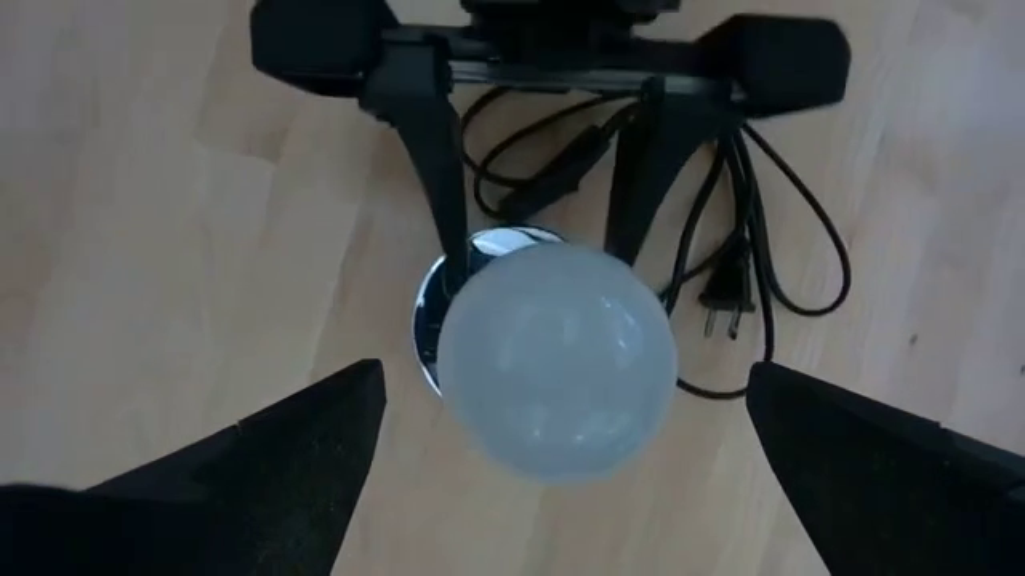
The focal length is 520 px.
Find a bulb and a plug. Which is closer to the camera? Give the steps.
Bulb: pixel (556, 344), depth ≈ 12.1 cm
Plug: pixel (724, 296), depth ≈ 26.8 cm
Compare the depths: 12.1 < 26.8
Answer: bulb
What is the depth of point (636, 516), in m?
0.286
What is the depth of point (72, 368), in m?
0.246
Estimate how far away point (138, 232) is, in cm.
24.7
